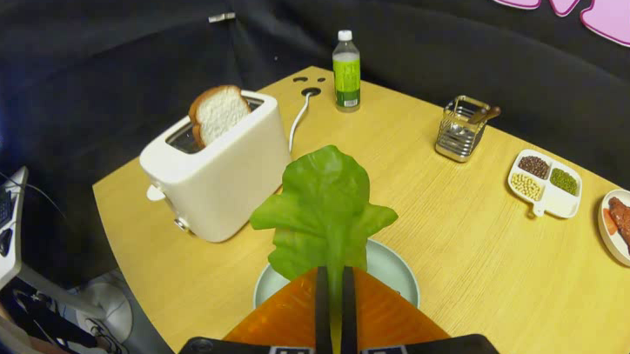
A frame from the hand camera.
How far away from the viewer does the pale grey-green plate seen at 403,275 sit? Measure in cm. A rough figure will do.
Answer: 33 cm
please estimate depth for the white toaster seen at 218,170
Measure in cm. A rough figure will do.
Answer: 35 cm
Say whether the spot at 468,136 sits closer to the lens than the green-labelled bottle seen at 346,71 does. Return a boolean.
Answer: true
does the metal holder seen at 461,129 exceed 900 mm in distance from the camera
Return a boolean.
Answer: false
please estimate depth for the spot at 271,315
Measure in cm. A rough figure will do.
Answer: 10 cm
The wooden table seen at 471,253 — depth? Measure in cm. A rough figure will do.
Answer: 35 cm
